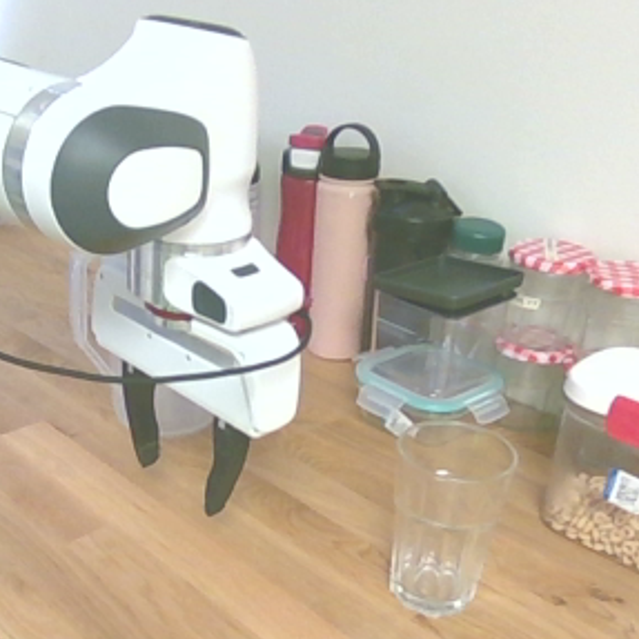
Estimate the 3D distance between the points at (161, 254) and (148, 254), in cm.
1.1
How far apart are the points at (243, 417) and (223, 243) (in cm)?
11.6
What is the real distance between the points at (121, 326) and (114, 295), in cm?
2.4
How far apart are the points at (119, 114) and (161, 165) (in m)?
0.036
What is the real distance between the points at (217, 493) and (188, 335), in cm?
12.5
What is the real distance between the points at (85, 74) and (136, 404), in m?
0.278
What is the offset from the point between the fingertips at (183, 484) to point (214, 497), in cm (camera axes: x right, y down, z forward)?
2.5, 0.7, -4.8
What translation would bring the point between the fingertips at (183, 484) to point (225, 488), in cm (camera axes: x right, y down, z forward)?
3.3, 0.1, -4.6
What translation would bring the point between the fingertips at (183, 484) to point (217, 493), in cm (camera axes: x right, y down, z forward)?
2.7, 0.4, -5.1
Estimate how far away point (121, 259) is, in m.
0.668
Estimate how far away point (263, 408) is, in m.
0.575
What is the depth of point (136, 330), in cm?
65.8
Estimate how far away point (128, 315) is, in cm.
66.5
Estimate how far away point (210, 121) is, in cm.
52.0
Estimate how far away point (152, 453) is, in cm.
72.9
